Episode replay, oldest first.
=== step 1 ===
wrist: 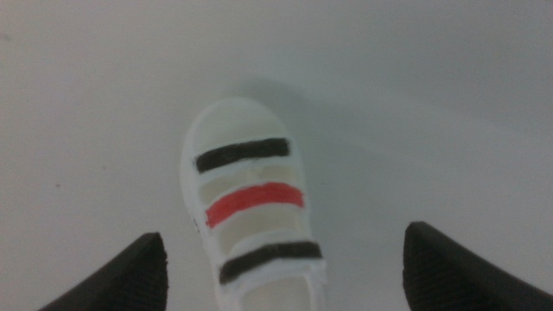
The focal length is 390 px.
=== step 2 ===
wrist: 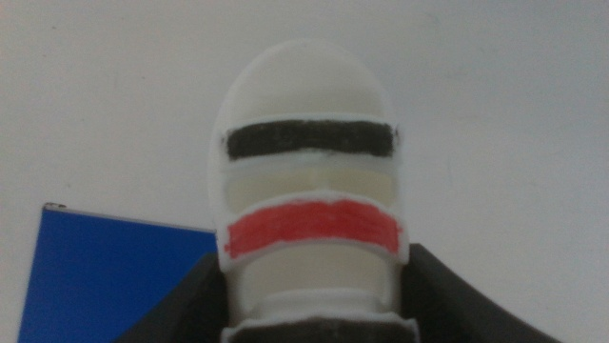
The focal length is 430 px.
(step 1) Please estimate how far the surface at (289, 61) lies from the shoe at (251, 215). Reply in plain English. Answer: Somewhere around 9.6 centimetres.
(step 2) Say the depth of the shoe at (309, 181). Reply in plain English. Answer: Maybe 10.3 centimetres.
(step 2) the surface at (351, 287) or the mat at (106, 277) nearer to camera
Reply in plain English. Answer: The surface at (351, 287), I think.
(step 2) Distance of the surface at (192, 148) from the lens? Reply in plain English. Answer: 26.8 centimetres from the camera.
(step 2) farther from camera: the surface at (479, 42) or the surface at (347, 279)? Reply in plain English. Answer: I think the surface at (479, 42).
